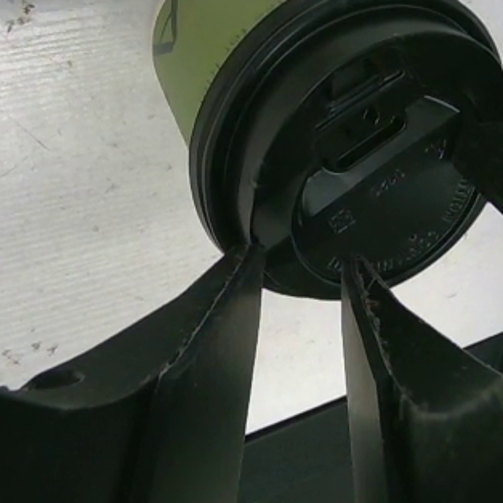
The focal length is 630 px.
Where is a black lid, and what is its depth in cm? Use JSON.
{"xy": [327, 125], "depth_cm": 13.7}
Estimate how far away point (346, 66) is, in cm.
13.2
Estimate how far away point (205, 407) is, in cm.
8.5
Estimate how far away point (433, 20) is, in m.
0.145
